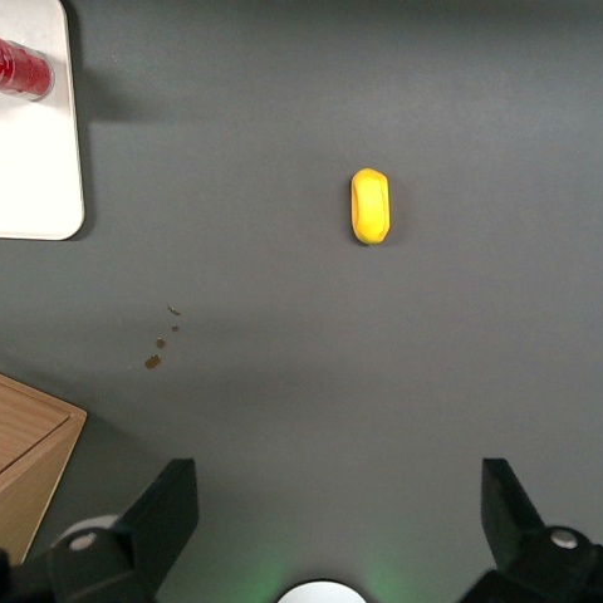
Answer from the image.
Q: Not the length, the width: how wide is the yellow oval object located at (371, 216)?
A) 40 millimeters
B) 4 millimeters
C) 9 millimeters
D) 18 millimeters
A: A)
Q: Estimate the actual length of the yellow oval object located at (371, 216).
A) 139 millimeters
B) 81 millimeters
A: B)
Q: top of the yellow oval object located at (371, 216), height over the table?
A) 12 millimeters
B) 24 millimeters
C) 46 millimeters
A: C)
